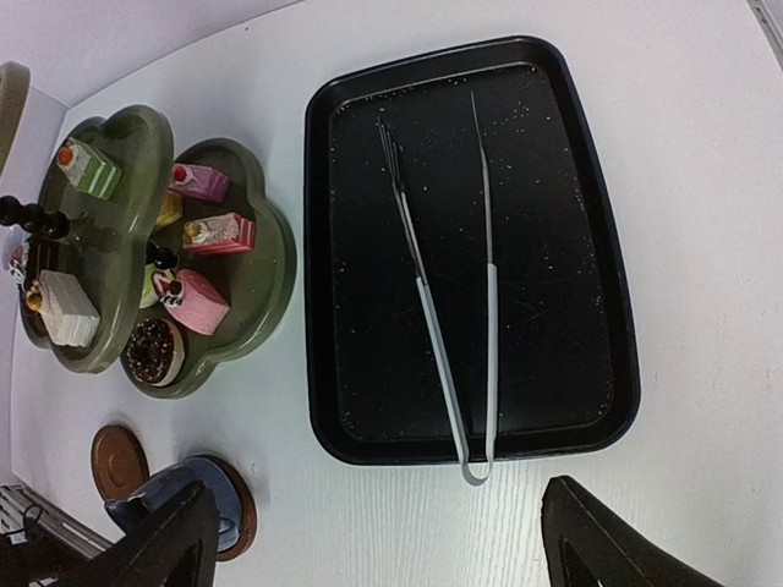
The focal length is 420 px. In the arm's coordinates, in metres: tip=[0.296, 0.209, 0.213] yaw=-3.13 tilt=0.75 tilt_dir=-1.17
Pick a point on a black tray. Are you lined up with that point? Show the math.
Black tray: pixel (569, 369)
Spot straight below the gripper: (479, 425)
Gap right in the picture: about 0.068 m
Gap up in the picture: about 0.036 m
Picture right, in the arm's axes = (cos(yaw), sin(yaw)) = (cos(-3.13), sin(-3.13)) = (-1.000, -0.012)
Picture up, in the arm's axes = (-sin(yaw), cos(yaw)) = (0.012, -1.000)
Move = gap right * picture right + gap up * picture up = 0.068 * (-1.000, -0.012) + 0.036 * (0.012, -1.000) = (-0.068, -0.037) m
Goal = tip + move = (0.296, 0.209) + (-0.068, -0.037) = (0.228, 0.172) m
Distance to move = sqrt((-0.068)^2 + (-0.037)^2) = 0.077 m
Lined up (within 0.02 m)? 0.077 >= 0.02, so no
